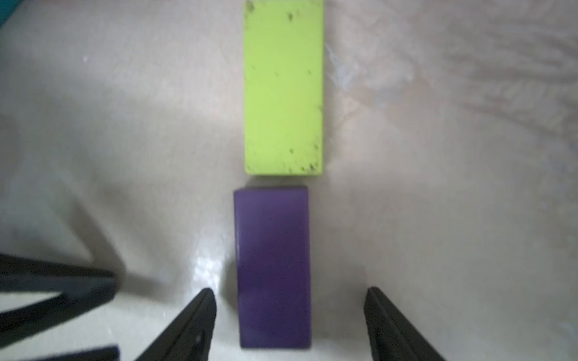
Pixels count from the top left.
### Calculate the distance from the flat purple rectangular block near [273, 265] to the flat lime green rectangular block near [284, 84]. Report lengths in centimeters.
They're about 6.5 centimeters apart.

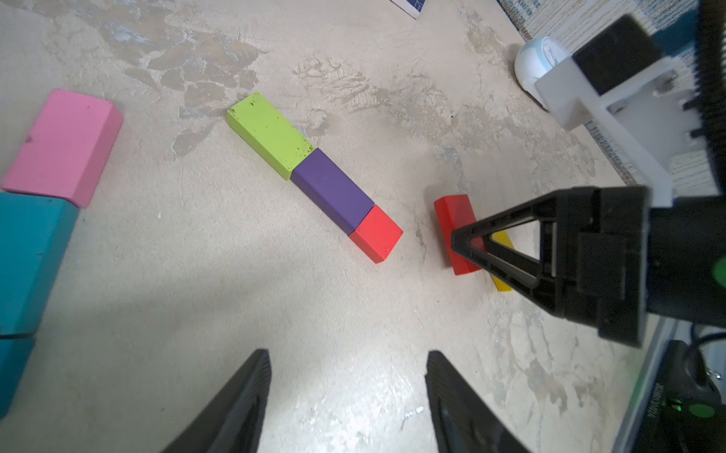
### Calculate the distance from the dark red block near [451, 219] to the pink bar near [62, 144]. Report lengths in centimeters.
They're about 25.7 centimeters apart.

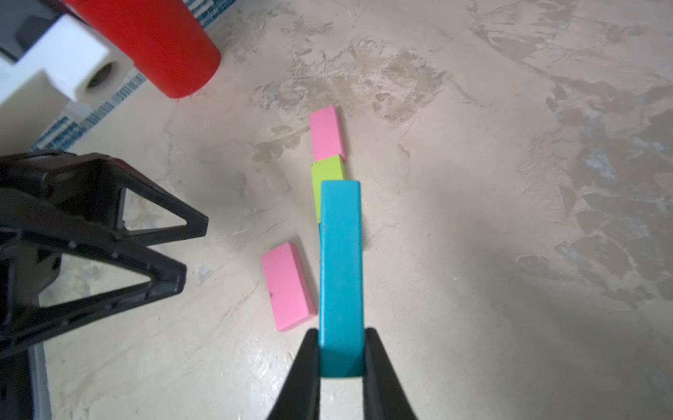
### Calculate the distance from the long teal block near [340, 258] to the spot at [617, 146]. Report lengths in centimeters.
They're about 23.7 centimeters apart.

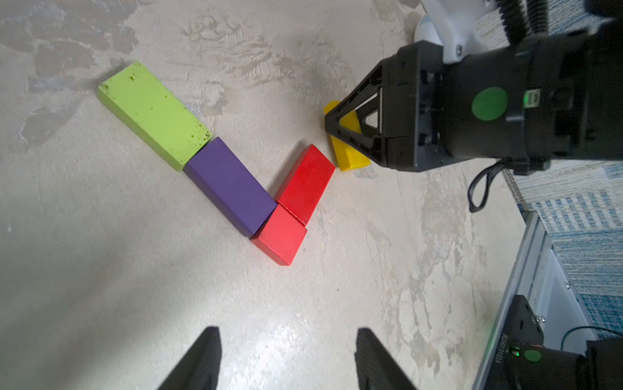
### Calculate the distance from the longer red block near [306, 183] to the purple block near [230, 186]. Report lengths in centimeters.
They're about 6.3 centimeters apart.

